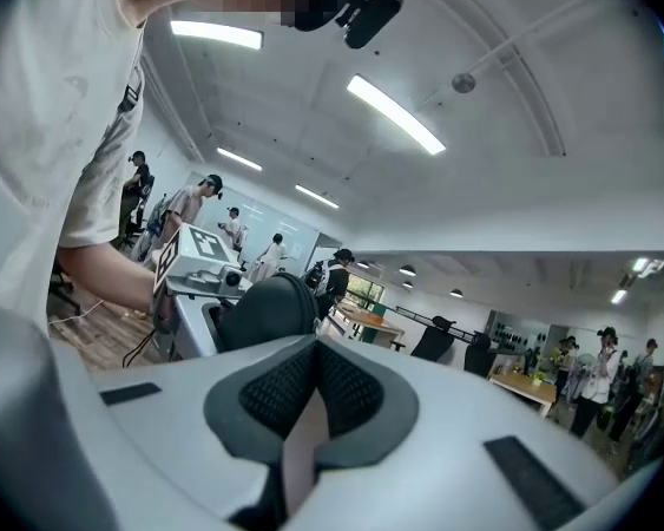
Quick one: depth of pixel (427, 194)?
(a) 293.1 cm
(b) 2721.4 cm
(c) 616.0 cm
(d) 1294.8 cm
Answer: (a)
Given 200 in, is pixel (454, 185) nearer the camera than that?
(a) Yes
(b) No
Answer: (a)
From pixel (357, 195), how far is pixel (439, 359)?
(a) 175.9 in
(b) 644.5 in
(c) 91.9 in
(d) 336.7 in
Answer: (a)
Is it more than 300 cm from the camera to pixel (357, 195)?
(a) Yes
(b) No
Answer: (a)
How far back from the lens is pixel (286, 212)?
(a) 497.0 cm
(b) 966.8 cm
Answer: (a)
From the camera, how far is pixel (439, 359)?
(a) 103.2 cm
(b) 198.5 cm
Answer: (b)
